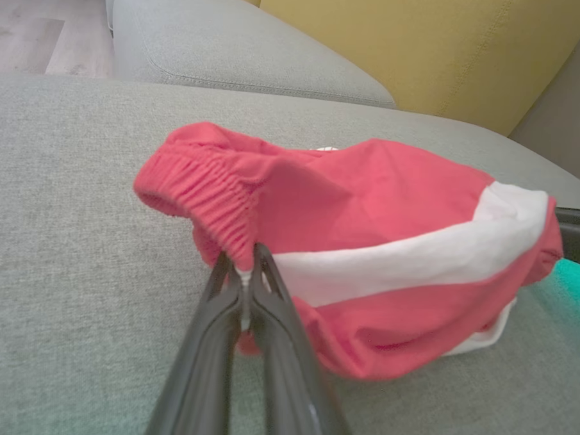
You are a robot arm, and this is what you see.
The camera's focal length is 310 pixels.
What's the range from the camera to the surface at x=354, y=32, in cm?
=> 91.5 centimetres
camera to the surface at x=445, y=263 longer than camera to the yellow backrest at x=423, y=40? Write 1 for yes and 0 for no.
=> 0
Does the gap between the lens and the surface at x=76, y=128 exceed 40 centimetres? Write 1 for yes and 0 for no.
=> 0
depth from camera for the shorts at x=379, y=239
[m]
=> 0.121 metres
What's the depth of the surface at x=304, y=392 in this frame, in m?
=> 0.059 metres
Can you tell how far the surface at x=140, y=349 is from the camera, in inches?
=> 4.3 inches
